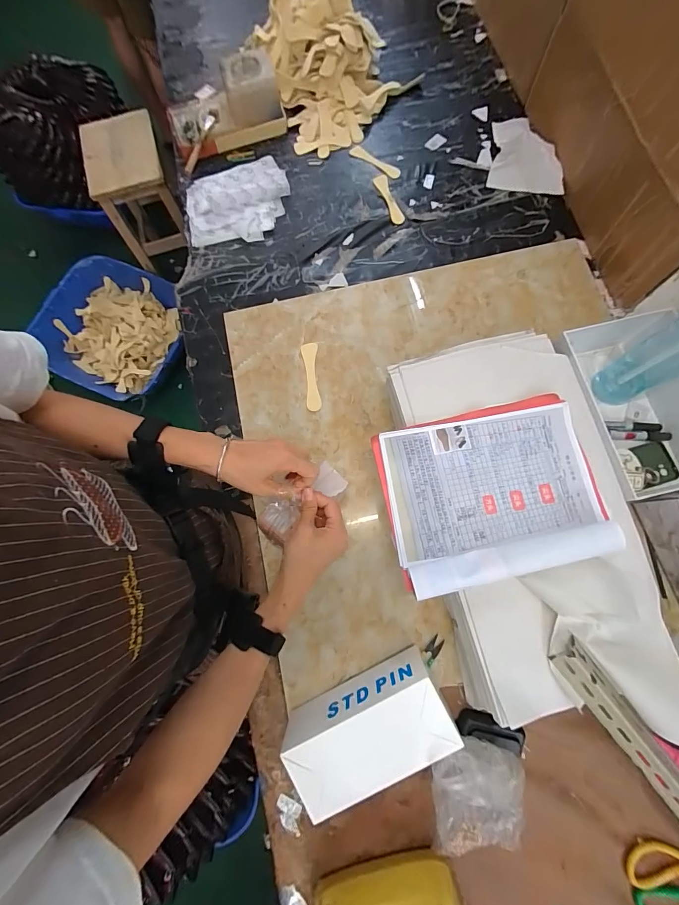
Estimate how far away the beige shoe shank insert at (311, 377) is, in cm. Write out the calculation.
Opposite edges: (309, 342), (313, 412)
Physical size across the line of sight ≈ 14.4 cm
Size in pixels = √((313 − 309)² + (412 − 342)²) = 70 px
Focal length ≈ 360 px
Distance from the camera = focal length × physical size ÷ size in pixels = 360 × 14.4 ÷ 70 = 74.1 cm
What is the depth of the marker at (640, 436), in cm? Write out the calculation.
Opposite edges: (610, 434), (672, 436)
Physical size across the line of sight ≈ 11.7 cm
Size in pixels = √((672 − 610)² + (436 − 434)²) = 62 px
Distance from the camera = focal length × physical size ÷ size in pixels = 360 × 11.7 ÷ 62 = 67.9 cm
